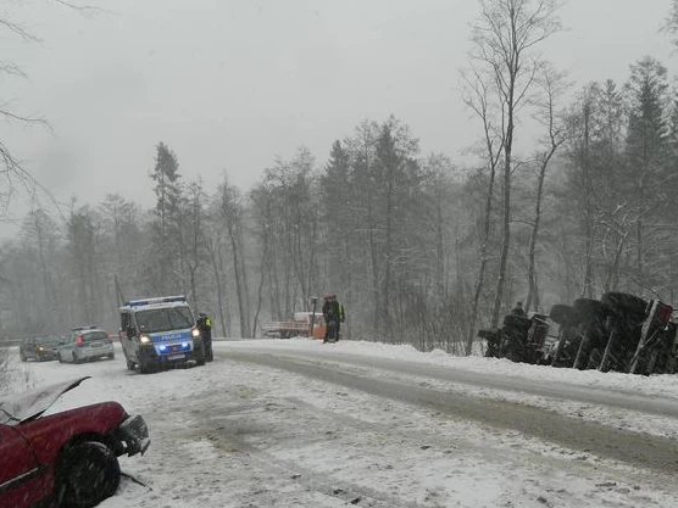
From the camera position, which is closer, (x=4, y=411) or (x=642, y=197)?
(x=4, y=411)

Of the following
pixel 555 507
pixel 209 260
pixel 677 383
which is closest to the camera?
pixel 555 507

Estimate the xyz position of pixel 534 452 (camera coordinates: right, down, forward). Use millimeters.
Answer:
(2075, 2109, 6396)

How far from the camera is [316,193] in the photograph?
53.5m

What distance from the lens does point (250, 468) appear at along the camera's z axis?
680 cm

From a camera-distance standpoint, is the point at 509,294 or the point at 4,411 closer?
the point at 4,411

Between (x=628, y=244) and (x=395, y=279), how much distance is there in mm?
17196

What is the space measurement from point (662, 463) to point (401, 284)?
121ft

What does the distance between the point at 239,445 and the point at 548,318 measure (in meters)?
10.4

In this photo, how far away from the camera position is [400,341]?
2562cm

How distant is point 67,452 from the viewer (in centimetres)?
595

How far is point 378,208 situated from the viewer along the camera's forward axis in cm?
4687

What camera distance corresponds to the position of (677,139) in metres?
34.3

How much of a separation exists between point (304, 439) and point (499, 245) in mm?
34911

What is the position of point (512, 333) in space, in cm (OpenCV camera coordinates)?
(460, 210, 1599)

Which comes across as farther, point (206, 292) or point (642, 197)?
point (206, 292)

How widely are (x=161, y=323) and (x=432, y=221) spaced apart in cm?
3592

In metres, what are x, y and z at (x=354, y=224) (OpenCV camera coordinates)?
(1.27, -2.38, 50.03)

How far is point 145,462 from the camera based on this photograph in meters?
7.61

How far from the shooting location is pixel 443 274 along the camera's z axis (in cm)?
5591

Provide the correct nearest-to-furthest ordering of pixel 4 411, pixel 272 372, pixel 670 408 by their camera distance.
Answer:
pixel 4 411, pixel 670 408, pixel 272 372

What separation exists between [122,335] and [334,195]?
31.2 m

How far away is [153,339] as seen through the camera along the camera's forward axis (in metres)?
19.3
